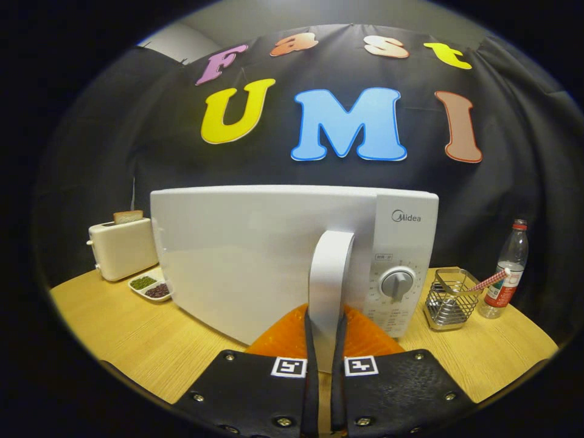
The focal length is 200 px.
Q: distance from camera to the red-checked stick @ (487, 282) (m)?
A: 0.167 metres
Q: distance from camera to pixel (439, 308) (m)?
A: 0.233 metres
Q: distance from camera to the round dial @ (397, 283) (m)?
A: 0.189 metres
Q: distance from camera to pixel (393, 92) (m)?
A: 0.444 metres
